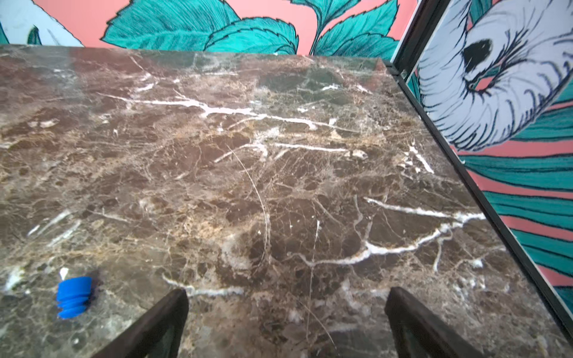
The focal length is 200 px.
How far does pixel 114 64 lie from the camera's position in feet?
0.956

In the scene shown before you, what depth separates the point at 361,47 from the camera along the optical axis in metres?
0.385

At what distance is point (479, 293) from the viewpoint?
0.157 meters

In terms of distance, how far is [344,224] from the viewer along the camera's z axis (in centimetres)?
18.1

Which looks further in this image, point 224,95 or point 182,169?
point 224,95

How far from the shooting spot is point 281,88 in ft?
0.951

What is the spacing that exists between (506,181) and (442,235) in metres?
0.156

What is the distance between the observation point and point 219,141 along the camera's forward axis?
22.6 centimetres

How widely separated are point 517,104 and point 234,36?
0.412 metres

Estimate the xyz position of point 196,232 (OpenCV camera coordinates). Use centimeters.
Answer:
(-7.3, 3.8, 16.9)

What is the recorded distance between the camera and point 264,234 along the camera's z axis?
0.171m

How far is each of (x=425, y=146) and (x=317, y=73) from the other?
7.26 inches

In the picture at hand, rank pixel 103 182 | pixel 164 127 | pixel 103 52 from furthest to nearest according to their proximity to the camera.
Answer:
pixel 103 52
pixel 164 127
pixel 103 182

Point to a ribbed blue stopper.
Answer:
[73, 297]

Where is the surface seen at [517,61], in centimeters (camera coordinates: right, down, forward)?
(27.9, -13.6, 24.0)

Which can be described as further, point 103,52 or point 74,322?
point 103,52

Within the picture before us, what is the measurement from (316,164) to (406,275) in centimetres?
12.3

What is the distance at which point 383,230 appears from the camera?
0.181 meters
